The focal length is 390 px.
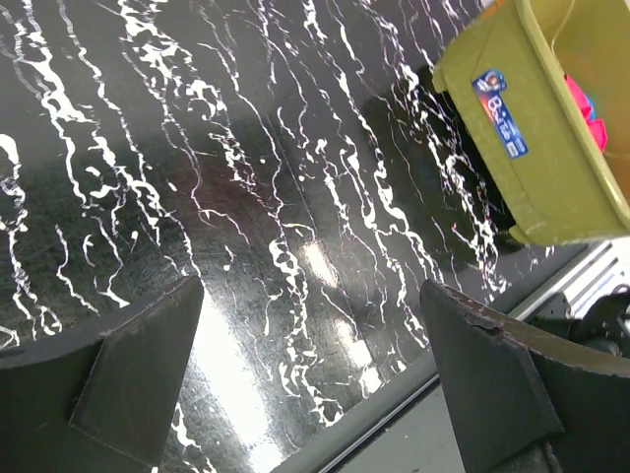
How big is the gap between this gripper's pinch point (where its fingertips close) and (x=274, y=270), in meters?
0.262

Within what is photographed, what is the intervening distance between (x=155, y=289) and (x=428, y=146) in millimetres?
411

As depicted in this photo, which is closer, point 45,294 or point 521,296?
point 45,294

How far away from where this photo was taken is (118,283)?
33.7 cm

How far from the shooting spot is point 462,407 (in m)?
0.111

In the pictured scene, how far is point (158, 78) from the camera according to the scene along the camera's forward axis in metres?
0.390

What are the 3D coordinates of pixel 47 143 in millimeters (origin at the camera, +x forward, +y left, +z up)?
(333, 236, 85)

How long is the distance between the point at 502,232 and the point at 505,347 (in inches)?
22.12

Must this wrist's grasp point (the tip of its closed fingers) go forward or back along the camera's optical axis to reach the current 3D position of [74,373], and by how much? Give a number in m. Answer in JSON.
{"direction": "back", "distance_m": 0.077}

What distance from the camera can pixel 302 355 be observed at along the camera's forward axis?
0.403m

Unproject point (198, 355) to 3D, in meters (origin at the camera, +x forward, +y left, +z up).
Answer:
(0.356, 0.110, -0.107)

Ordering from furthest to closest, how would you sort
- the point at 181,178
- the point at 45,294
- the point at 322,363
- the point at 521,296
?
the point at 521,296
the point at 322,363
the point at 181,178
the point at 45,294

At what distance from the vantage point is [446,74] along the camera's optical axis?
554mm

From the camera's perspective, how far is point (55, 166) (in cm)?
33.2

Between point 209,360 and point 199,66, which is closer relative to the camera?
point 209,360

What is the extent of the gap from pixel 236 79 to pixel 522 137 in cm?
37.0

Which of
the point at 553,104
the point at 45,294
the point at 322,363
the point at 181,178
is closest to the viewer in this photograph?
the point at 45,294

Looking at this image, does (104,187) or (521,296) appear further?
(521,296)

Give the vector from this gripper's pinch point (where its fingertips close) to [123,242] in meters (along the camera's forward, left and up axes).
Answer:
(0.196, 0.173, 0.017)

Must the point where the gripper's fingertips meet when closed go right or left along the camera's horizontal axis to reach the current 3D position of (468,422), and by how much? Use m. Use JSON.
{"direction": "right", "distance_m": 0.044}

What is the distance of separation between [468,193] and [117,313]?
554 millimetres

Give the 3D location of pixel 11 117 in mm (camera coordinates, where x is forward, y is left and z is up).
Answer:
(324, 261, 104)

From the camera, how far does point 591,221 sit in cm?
47.8

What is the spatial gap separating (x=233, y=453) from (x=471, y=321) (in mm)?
327

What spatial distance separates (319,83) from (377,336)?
320mm

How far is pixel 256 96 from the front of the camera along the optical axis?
0.438 metres

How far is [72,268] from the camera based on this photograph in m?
0.323
